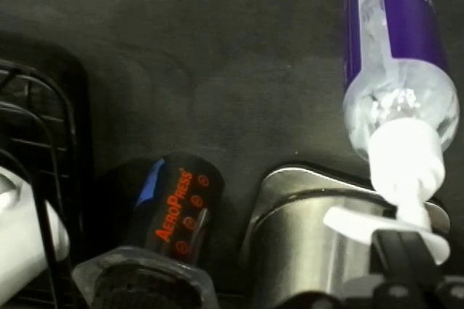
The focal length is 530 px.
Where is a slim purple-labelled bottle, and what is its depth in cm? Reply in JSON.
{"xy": [400, 83], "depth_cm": 19.8}
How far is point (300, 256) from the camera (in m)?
0.414
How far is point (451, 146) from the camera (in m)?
0.406
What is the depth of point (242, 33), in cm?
35.6
